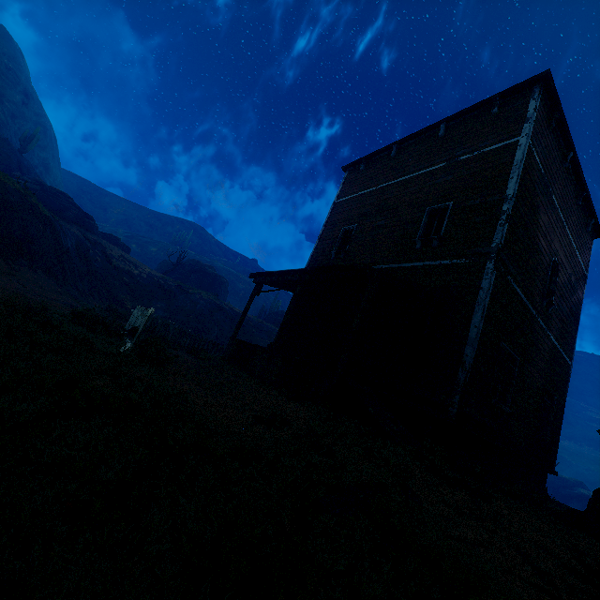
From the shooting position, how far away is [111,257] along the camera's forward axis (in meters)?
27.7

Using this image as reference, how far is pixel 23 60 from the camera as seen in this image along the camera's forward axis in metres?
57.7

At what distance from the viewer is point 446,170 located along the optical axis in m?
10.1

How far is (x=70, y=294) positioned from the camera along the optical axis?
15.8m

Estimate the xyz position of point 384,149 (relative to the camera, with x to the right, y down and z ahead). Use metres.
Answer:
(3.77, -6.68, 13.33)

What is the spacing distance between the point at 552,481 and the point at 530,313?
179ft

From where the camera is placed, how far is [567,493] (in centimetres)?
4209

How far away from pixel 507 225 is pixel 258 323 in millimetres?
27865

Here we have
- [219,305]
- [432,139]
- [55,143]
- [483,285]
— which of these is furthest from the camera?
[55,143]

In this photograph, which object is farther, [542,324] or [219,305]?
[219,305]

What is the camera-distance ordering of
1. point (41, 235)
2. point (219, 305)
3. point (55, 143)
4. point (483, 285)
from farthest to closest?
point (55, 143) → point (219, 305) → point (41, 235) → point (483, 285)

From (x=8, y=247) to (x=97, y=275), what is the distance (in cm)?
1066

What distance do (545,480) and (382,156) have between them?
14150mm

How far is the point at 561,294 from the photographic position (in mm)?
10680

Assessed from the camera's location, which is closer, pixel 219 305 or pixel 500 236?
pixel 500 236

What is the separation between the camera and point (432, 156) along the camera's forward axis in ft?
36.1

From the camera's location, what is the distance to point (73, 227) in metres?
26.6

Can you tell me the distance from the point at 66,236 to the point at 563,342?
1094 inches

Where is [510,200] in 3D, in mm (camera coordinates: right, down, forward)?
(5533, -2625, 7887)

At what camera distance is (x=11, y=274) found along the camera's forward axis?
486 inches

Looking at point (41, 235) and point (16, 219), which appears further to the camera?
point (41, 235)

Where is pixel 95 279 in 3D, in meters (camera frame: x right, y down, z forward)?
(-15.88, -1.56, 23.25)

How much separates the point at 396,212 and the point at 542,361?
693 centimetres
